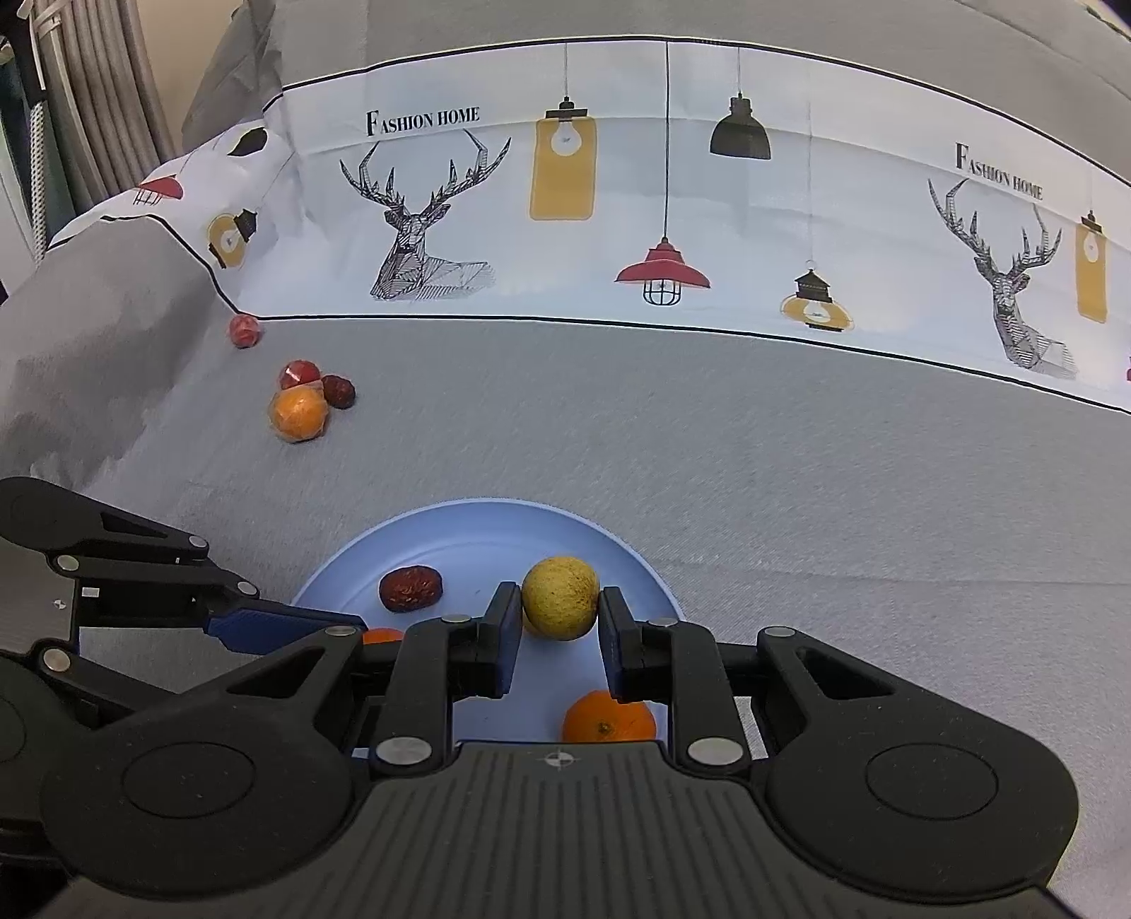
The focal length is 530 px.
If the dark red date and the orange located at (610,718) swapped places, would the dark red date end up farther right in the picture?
yes
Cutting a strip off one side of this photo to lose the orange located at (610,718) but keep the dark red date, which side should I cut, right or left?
right
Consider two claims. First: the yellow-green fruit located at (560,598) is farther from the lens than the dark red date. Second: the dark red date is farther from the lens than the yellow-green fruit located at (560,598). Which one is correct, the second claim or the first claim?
the second claim
